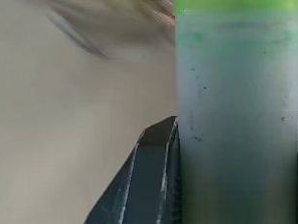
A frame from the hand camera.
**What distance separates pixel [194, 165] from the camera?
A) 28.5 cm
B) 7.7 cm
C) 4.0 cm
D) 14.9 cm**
B

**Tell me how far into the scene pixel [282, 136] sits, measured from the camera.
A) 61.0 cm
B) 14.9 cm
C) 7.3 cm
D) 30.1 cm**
C

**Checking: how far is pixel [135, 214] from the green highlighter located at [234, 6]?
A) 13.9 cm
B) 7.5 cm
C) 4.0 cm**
C

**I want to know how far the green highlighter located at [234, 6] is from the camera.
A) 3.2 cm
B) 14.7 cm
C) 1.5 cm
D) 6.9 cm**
D

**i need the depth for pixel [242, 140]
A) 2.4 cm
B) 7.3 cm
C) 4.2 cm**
B

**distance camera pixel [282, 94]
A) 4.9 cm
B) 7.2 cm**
B

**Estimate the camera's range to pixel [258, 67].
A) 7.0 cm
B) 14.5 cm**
A

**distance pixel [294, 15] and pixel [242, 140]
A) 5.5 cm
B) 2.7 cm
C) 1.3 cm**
B

